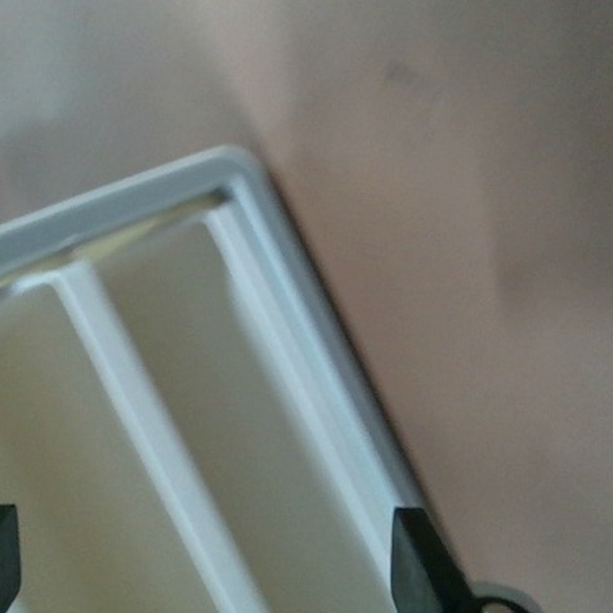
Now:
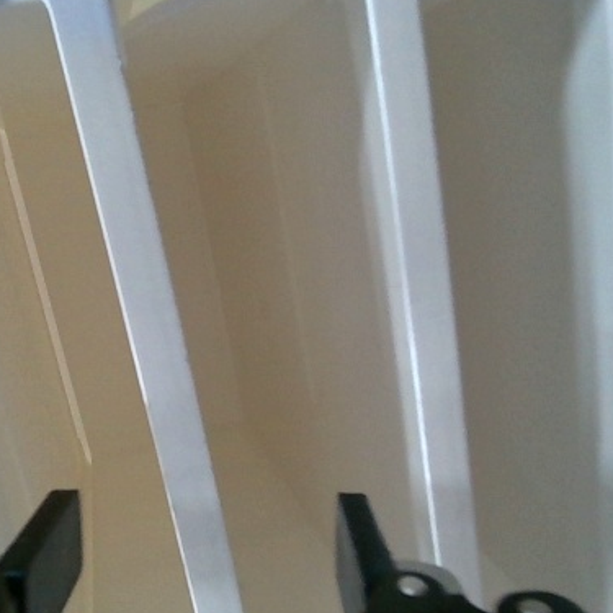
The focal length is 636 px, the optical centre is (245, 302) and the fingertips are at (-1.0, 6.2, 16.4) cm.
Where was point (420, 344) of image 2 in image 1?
[192, 519]
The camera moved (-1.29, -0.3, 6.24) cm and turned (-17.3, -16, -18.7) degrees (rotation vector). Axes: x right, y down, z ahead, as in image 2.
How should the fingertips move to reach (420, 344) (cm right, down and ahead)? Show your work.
Match in image 1: (192, 519)
Lens distortion: small
Without the rotation = (192, 519) rotated by (17.3, 16, 18.7) degrees = (334, 323)
Parallax in x = 334 - 420 = -86 px
Pixels from centre = 334 - 245 = 89 px
Depth = (focal length * move right - pixels from centre * move ahead) / parallax = (636 * (-1.29) - 89 * 6.24) / (-86) = (-820.44 - 555.36) / (-86) = -1375.8 / (-86) = 16.0 cm
Right of the camera = (x - centre x) * depth / focal length = (420 - 245) * 16.0 / 636 = 4.4 cm
Down from the camera = (y - centre y) * depth / focal length = (344 - 302) * 16.0 / 636 = 1.1 cm
From the fingertips = (right, down, depth) - fingertips = (4.4, 1.1, 16.0) - (-1.0, 6.2, 16.4) = (5.4, -5.1, -0.4) cm
Would the fingertips close on that exact spot? no
